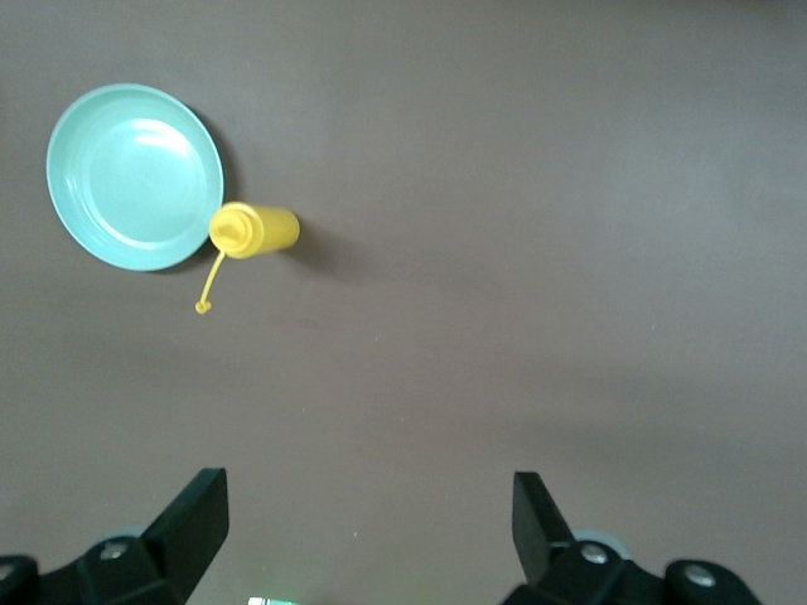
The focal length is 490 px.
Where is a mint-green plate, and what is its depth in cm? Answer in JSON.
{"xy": [135, 179], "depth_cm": 55.1}
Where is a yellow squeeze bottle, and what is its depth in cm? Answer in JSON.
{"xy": [245, 230], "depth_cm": 41.5}
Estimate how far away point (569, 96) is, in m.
0.522
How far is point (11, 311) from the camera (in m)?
0.593
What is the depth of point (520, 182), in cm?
54.0
